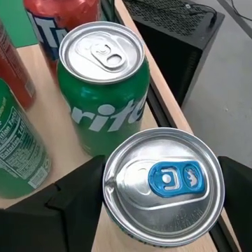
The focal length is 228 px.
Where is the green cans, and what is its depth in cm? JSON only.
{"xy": [103, 83], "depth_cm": 13.4}
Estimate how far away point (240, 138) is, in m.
1.305
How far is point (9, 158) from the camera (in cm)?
15.2
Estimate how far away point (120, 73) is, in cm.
13.9
